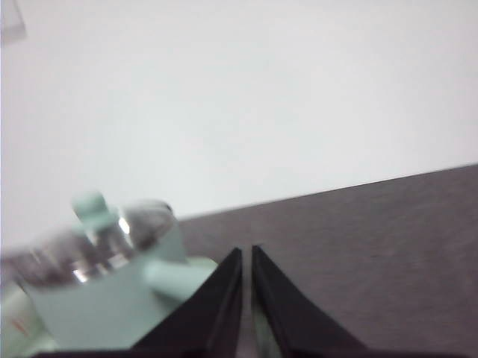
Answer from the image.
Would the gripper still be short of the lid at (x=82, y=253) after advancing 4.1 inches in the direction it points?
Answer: Yes
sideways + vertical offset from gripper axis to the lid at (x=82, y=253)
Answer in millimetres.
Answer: Left 149 millimetres; down 104 millimetres
